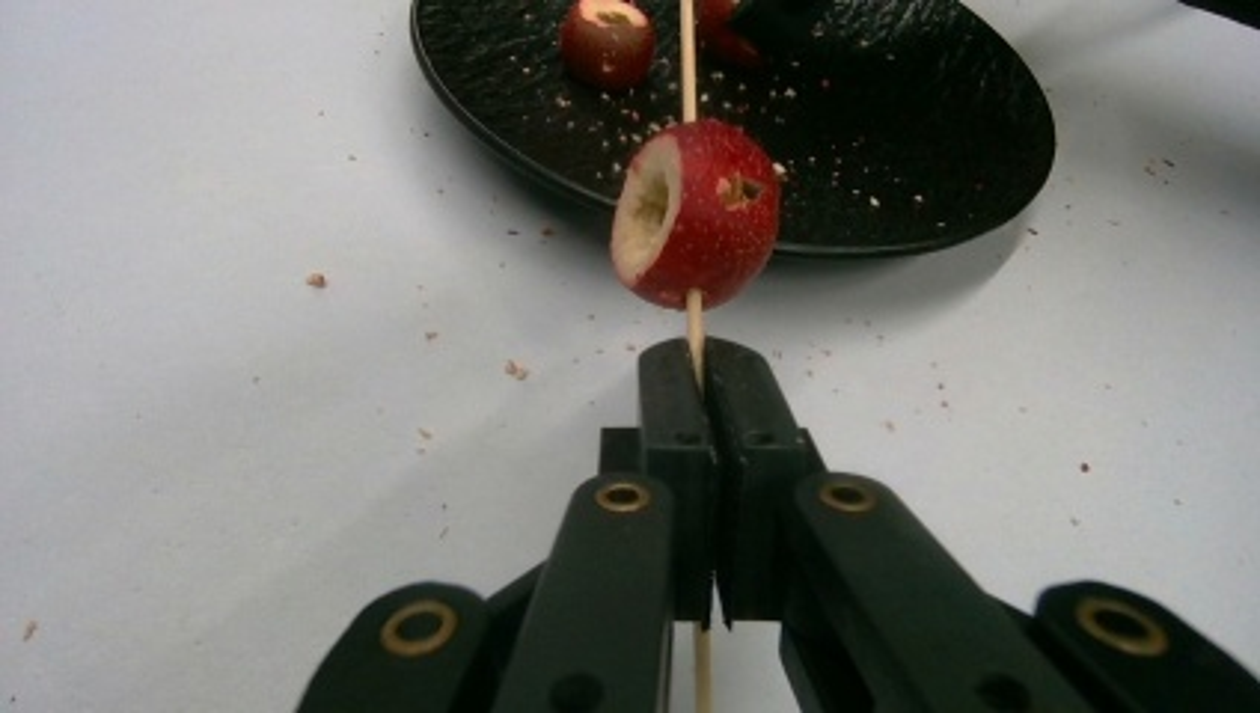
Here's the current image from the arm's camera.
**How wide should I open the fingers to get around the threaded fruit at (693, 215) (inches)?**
I'd say 0.9 in.

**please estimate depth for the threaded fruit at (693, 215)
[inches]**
Approximately 3.3 in.

